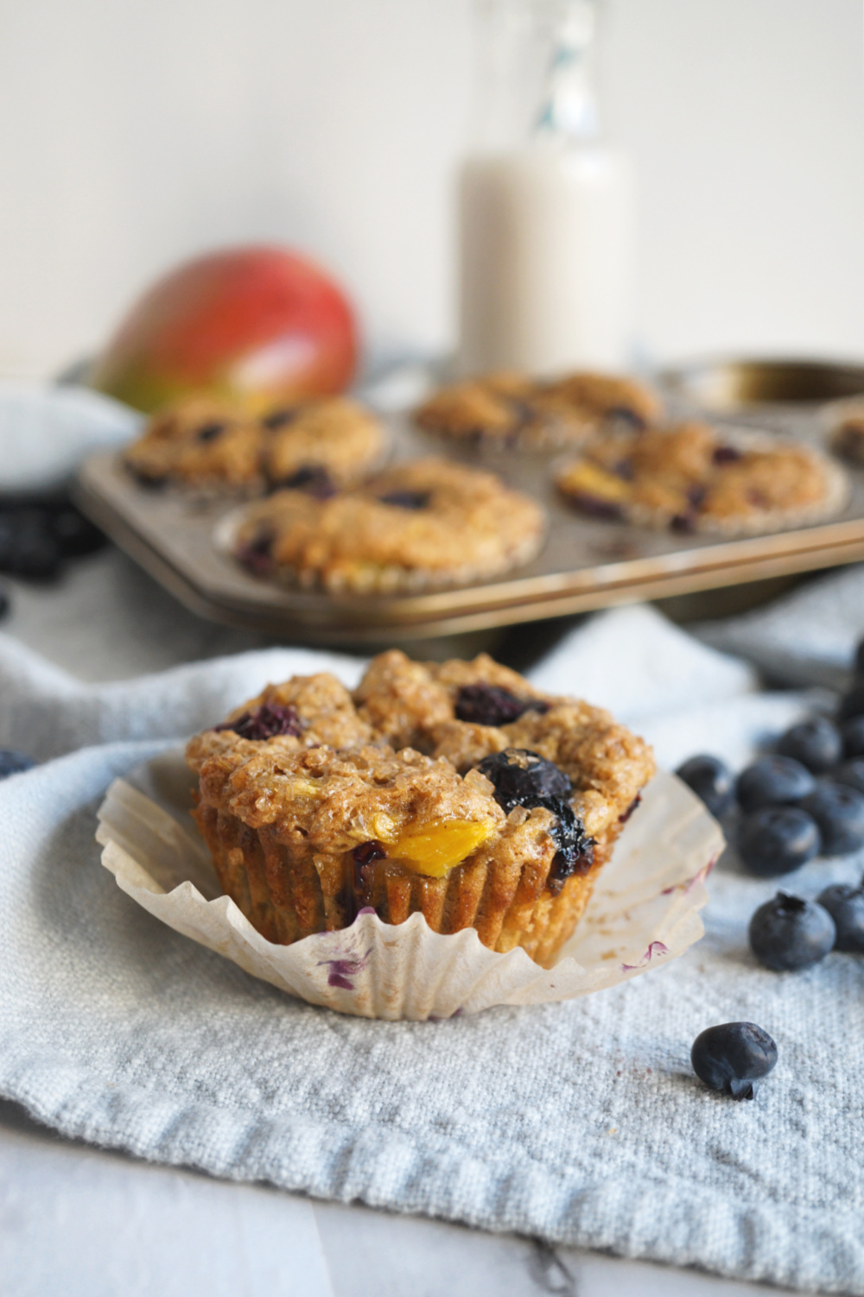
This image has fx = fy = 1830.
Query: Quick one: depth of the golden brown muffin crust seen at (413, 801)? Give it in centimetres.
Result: 28.2 cm, roughly.
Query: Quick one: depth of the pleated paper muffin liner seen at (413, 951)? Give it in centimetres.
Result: 27.6 cm, roughly.
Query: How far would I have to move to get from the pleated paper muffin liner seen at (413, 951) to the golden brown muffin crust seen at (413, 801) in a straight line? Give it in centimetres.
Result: That's roughly 2.3 cm.
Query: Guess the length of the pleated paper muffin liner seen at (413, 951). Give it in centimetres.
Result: I'd put the pleated paper muffin liner seen at (413, 951) at 9.5 cm.
